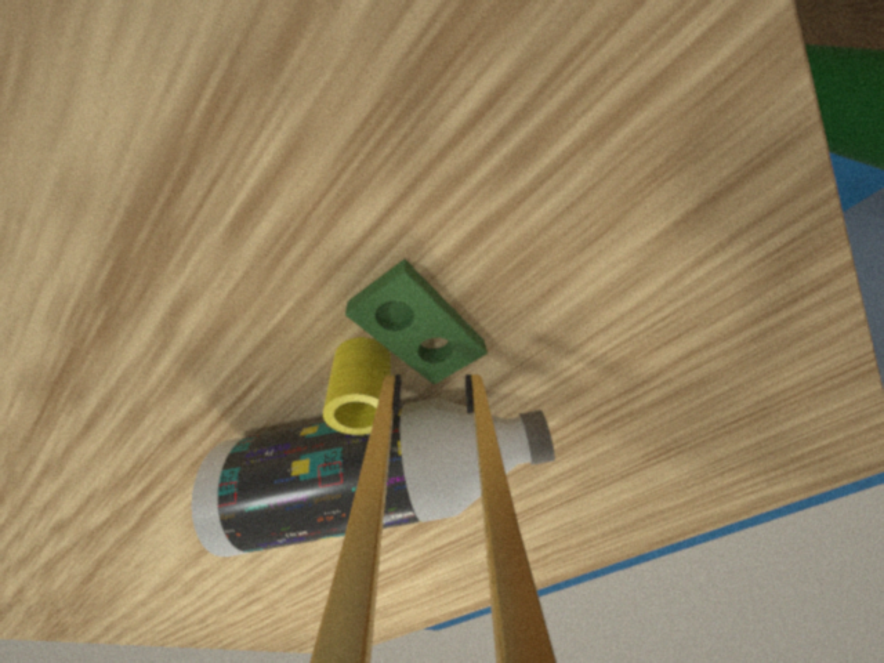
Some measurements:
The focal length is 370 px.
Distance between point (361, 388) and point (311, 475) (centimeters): 6.3
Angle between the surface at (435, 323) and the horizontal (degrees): 0
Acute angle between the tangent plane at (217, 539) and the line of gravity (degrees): 70
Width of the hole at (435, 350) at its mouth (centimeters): 1.9
